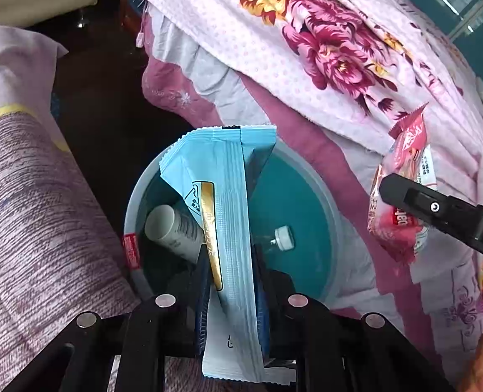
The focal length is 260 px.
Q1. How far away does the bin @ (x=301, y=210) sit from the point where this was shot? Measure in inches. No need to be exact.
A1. 13 inches from the camera.

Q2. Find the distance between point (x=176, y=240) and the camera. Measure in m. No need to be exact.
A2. The camera is 0.26 meters from point (x=176, y=240).

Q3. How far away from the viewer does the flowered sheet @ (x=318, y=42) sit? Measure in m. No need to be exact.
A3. 0.25 meters from the camera.

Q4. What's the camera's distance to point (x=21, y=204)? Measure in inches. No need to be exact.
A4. Estimated at 5 inches.

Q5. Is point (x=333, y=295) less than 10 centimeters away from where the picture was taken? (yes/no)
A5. No

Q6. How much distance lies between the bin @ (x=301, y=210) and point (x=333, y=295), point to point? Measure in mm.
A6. roughly 120 millimeters

